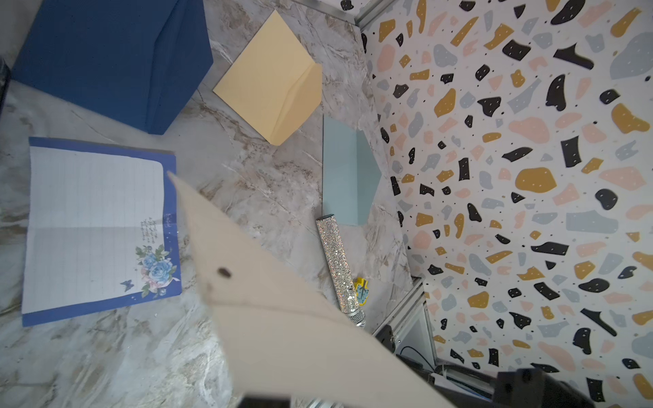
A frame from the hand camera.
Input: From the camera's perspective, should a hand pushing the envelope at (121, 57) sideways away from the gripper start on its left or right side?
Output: Right
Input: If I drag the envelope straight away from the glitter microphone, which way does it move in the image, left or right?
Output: Left
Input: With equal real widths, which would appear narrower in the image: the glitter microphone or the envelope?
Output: The glitter microphone
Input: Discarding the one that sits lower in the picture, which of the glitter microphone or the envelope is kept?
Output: The envelope
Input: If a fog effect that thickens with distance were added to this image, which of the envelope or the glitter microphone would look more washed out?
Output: The glitter microphone
